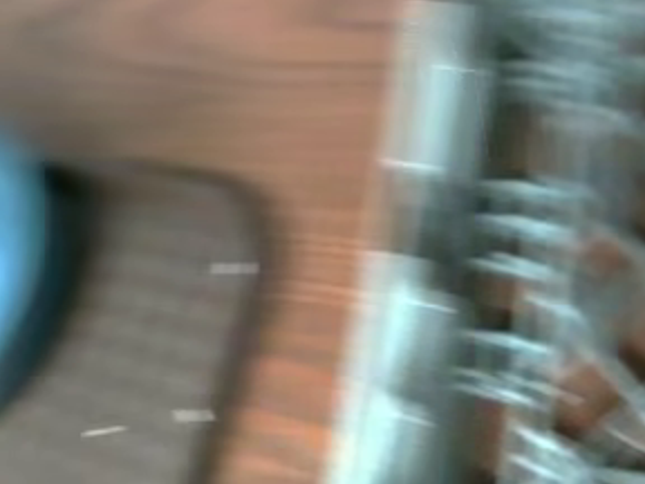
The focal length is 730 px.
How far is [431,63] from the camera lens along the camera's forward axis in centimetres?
24.7

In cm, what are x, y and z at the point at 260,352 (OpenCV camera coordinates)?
(-2.9, 5.2, 34.1)

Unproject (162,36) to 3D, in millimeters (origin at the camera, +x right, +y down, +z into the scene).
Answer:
(-96, -122, 439)

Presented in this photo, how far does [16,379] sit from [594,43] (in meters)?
0.322

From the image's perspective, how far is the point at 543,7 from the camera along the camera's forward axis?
1.073ft

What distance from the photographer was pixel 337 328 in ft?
1.092

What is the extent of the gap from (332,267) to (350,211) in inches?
1.15

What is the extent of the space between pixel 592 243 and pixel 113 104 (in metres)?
0.284

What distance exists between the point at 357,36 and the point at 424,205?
18.1 centimetres

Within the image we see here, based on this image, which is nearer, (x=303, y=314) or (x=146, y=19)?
(x=303, y=314)

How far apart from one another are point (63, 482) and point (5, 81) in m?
0.266

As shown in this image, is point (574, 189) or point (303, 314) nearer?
point (574, 189)

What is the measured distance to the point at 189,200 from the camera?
0.380m

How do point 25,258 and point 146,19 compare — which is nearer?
point 25,258

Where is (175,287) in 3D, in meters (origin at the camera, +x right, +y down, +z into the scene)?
(-0.074, 0.024, 0.368)

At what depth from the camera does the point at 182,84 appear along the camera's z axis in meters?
0.420

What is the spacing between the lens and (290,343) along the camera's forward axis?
0.338 m

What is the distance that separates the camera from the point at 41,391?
0.374 meters

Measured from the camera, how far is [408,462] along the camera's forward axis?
0.231 metres

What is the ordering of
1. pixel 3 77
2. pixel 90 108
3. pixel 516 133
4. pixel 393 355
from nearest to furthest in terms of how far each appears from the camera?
1. pixel 393 355
2. pixel 516 133
3. pixel 90 108
4. pixel 3 77

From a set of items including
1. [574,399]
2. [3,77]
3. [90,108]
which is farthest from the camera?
[3,77]

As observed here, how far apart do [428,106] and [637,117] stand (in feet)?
0.383

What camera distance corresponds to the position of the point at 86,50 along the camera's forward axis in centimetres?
45.8
